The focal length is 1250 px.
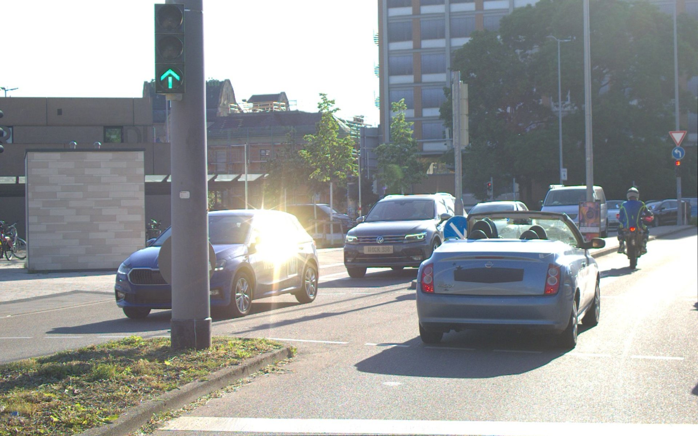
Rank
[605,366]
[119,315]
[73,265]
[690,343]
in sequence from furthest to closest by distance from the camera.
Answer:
[73,265] → [119,315] → [690,343] → [605,366]

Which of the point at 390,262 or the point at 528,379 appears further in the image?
the point at 390,262

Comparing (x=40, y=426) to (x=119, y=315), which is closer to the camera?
(x=40, y=426)

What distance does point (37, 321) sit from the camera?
1733 cm

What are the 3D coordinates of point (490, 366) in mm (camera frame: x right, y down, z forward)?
(1345, 1420, 11622)

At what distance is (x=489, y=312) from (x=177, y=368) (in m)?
3.38

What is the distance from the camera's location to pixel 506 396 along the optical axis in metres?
9.84

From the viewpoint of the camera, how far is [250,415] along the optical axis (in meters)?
8.87

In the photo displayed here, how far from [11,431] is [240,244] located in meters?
9.67

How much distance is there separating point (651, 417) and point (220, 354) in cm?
390

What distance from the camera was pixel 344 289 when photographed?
861 inches

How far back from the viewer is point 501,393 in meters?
9.87

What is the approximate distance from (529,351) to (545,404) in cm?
310

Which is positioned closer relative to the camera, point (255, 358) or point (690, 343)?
point (255, 358)

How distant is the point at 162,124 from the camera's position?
67.3m

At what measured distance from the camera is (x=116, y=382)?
950 centimetres

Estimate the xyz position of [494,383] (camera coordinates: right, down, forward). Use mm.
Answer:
(1253, 1433, 10552)

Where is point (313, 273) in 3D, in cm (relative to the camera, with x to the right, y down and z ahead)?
(-50, 90, 1877)

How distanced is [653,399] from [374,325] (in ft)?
19.4

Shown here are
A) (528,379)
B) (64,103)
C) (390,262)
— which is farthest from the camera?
(64,103)

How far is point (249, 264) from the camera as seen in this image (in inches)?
657

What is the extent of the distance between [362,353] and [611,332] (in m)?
3.74

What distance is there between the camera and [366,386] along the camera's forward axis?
1036 cm
